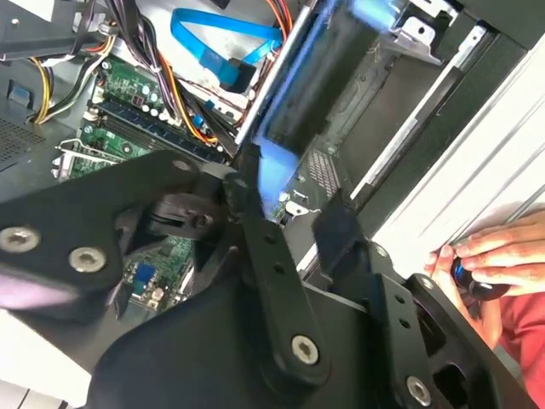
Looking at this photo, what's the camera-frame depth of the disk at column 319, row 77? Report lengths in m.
Roughly 0.187 meters from the viewpoint.
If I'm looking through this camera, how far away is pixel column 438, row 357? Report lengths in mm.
Estimated at 100 millimeters.
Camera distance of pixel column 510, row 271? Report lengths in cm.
About 35.6 centimeters from the camera.
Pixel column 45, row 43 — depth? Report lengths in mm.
232 millimeters or so.
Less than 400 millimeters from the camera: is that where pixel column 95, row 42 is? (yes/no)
Yes.
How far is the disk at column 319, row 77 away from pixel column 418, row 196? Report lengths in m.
About 0.259 meters.
